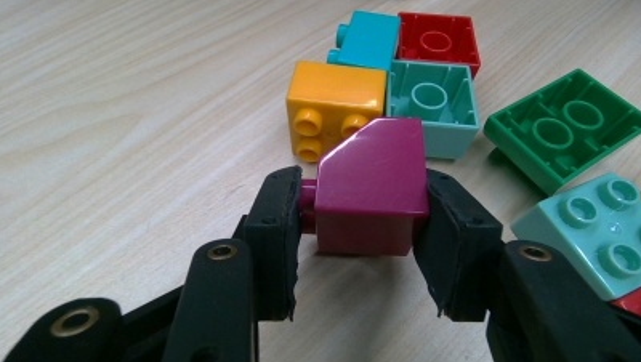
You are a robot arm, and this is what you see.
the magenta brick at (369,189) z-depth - 9cm
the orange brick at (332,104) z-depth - 11cm
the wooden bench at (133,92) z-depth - 16cm
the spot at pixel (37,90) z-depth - 16cm
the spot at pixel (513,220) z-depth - 12cm
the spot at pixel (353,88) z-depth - 12cm
